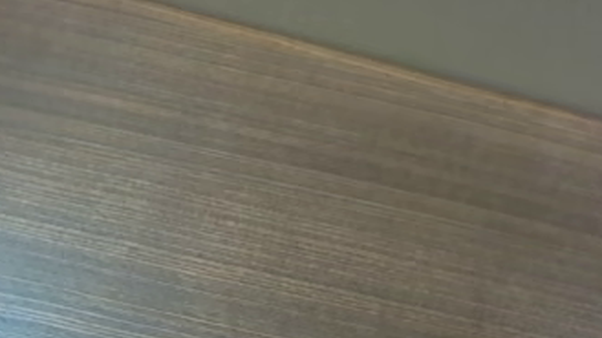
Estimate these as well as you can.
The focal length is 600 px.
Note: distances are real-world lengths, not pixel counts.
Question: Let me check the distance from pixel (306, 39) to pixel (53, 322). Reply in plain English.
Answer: The Euclidean distance from pixel (306, 39) to pixel (53, 322) measures 24.9 centimeters.

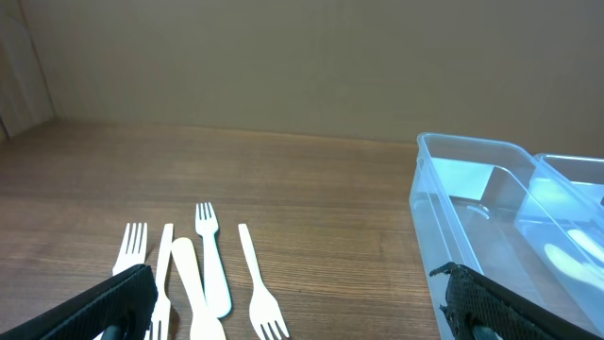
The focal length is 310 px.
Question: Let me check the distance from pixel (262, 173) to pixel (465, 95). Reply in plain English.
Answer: The Euclidean distance from pixel (262, 173) to pixel (465, 95) measures 40.2 centimeters.

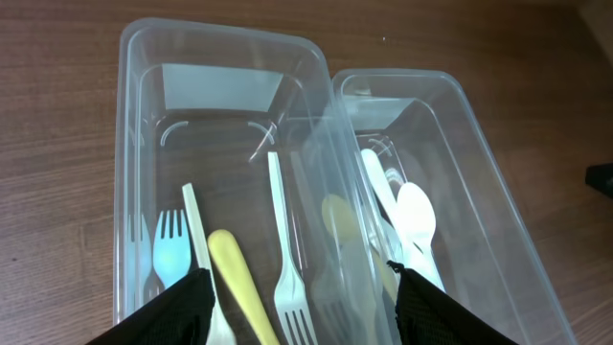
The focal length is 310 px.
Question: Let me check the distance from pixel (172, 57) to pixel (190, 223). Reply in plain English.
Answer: The Euclidean distance from pixel (172, 57) to pixel (190, 223) measures 12.2 centimeters.

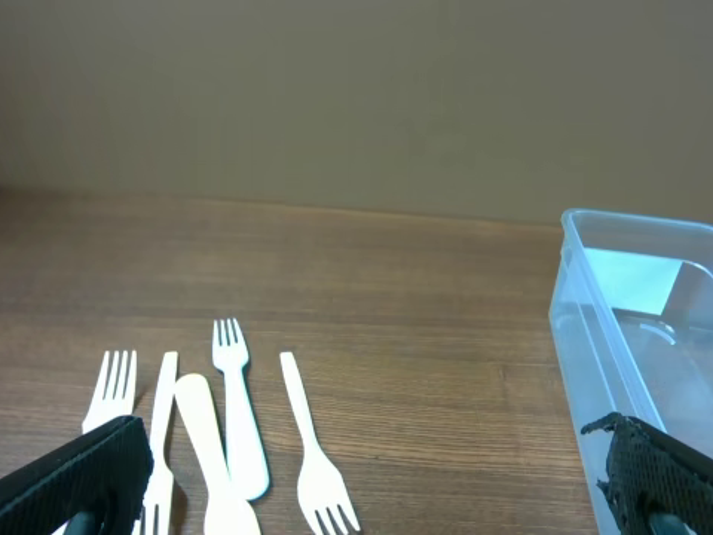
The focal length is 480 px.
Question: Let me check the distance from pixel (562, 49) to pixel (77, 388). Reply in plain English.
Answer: The Euclidean distance from pixel (562, 49) to pixel (77, 388) measures 54.6 centimeters.

